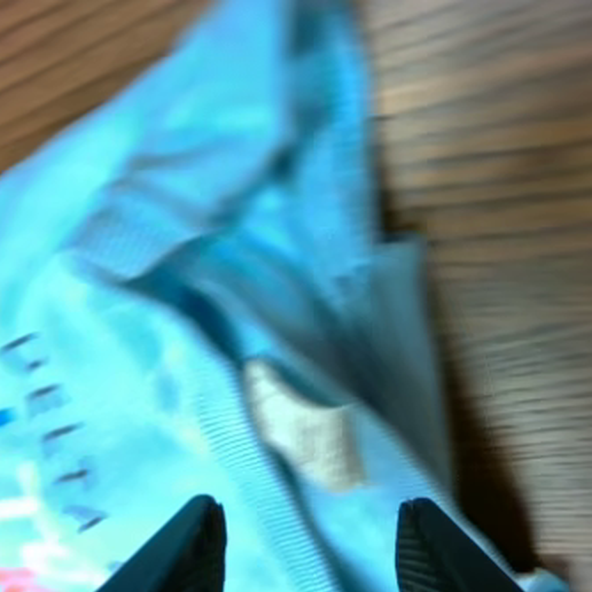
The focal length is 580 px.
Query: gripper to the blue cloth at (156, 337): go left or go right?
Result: Left.
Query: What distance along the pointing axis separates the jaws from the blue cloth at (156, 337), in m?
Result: About 0.082m.
